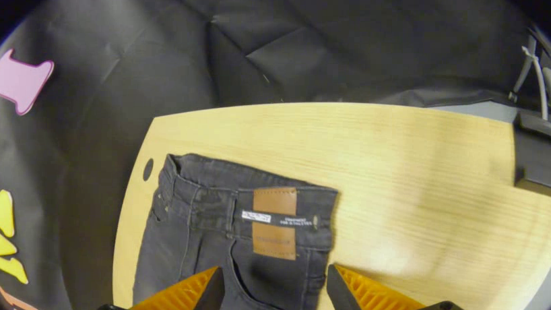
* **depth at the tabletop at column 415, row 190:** 5.2 inches.
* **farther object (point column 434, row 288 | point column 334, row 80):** Point column 334, row 80.
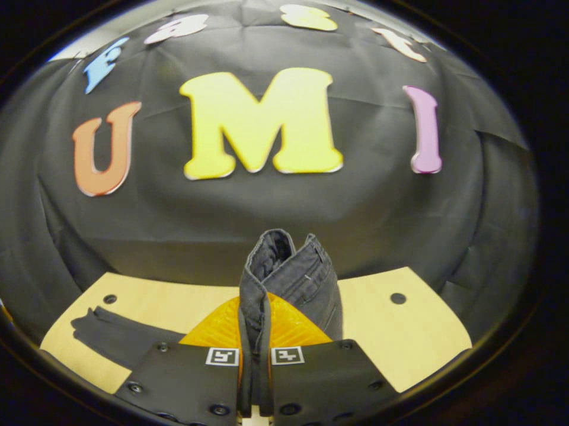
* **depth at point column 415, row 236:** 26.2 inches.
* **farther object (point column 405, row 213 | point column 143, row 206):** Point column 405, row 213.
